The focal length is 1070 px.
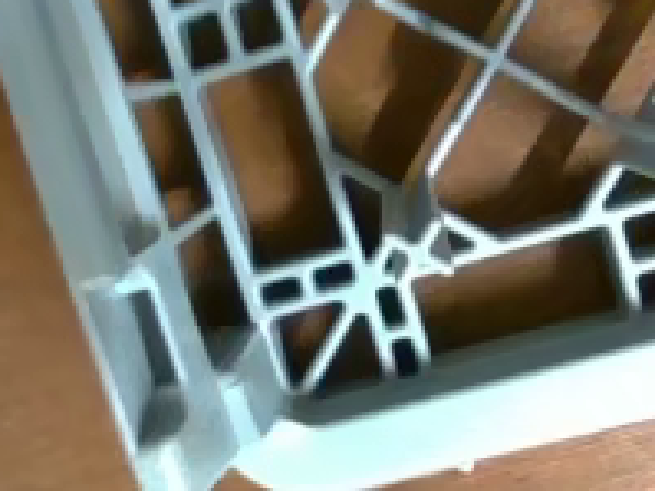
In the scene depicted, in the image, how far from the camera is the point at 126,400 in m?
0.186

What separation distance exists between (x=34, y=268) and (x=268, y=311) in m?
0.070

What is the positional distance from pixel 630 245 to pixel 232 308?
97 mm

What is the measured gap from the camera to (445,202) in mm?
270

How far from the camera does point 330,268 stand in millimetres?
267

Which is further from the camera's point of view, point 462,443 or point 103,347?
point 462,443

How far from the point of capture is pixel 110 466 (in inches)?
11.60

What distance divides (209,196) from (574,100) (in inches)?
3.54

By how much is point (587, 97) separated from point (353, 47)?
0.057 meters

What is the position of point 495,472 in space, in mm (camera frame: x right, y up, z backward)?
(44, -60, -288)

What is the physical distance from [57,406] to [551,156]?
0.484ft

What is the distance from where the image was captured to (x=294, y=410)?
265 millimetres

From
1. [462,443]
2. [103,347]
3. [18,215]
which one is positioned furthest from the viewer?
[18,215]

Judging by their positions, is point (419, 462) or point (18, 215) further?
point (18, 215)

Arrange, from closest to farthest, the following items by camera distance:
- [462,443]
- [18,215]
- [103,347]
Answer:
[103,347] < [462,443] < [18,215]

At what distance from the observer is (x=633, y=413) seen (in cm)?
25.6

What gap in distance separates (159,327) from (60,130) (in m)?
0.045

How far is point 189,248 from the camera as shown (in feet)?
0.872

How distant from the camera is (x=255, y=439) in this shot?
0.773 ft

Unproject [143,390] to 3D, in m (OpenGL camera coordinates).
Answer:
(-0.034, -0.027, -0.193)

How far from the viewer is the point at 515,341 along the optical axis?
0.270 meters

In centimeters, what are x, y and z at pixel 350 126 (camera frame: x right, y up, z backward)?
(0.5, 2.9, -26.6)
